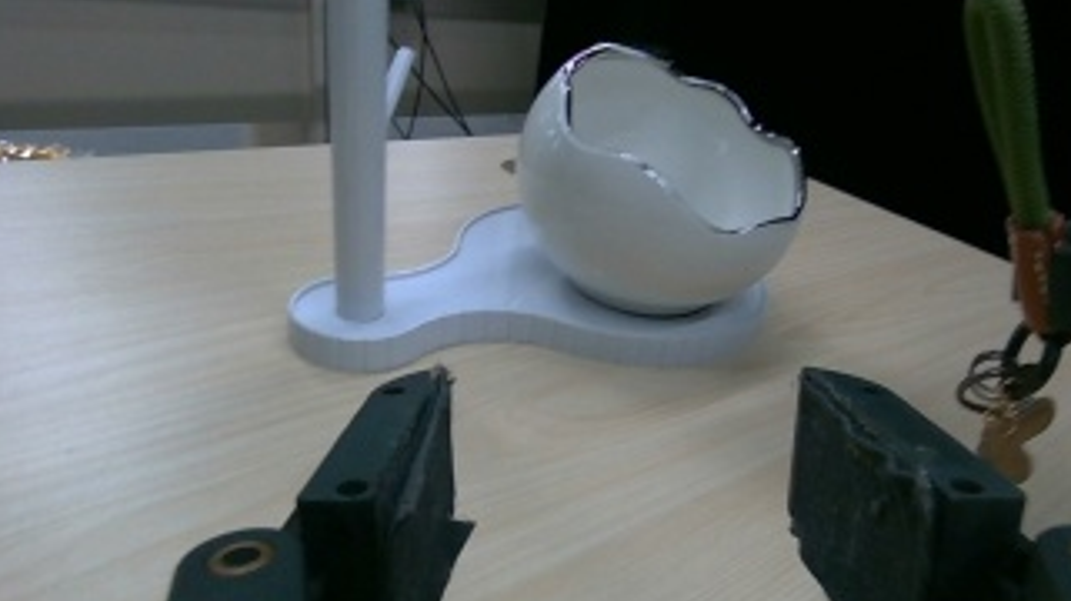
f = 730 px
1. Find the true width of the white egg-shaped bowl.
Approx. 12.5 centimeters
